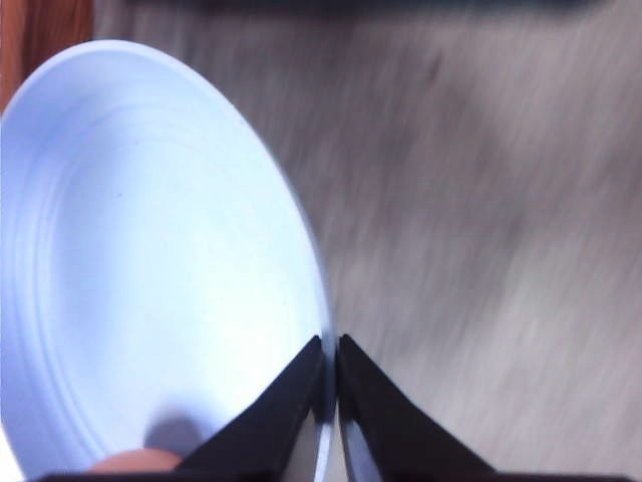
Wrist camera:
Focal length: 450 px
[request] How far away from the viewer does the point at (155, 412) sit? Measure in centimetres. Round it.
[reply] 17cm
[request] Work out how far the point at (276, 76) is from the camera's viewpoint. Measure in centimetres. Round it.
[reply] 22cm
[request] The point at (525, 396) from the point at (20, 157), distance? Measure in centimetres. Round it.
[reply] 22cm
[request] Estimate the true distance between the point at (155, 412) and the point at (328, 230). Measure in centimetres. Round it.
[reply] 10cm
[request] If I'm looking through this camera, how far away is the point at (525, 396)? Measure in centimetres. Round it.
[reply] 18cm
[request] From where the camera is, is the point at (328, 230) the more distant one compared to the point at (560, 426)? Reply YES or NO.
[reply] YES
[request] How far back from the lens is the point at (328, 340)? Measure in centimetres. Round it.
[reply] 11cm
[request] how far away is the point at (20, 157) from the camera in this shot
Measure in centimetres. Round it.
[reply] 18cm
